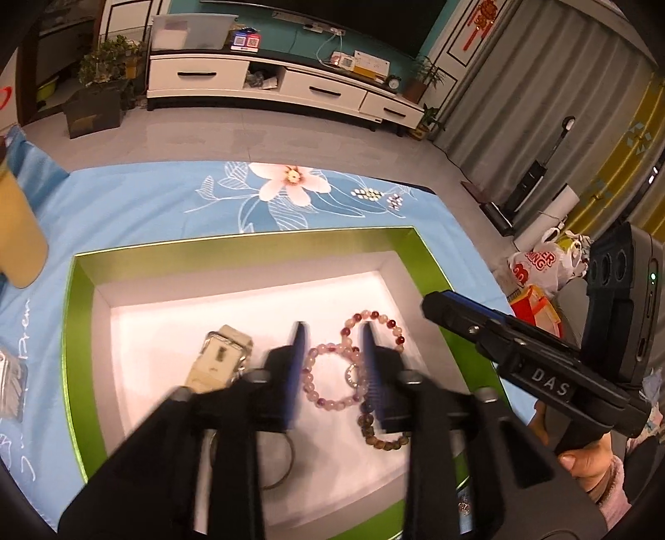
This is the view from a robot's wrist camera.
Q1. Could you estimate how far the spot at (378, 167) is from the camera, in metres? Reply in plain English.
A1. The scene depth at the spot at (378, 167) is 1.462m.

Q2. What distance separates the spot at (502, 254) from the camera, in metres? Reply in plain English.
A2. The camera sees the spot at (502, 254) at a depth of 1.447m.

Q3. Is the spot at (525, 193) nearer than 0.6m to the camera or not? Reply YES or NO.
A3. NO

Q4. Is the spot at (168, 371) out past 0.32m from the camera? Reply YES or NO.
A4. NO

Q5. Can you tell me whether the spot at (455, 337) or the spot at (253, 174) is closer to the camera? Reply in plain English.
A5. When the spot at (455, 337) and the spot at (253, 174) are compared by distance to the camera, the closer is the spot at (455, 337).

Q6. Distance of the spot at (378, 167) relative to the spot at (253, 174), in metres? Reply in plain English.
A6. A straight line from the spot at (253, 174) to the spot at (378, 167) would be 1.309m long.

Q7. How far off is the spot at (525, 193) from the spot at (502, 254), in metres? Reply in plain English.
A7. The real-world distance between the spot at (502, 254) and the spot at (525, 193) is approximately 0.543m.

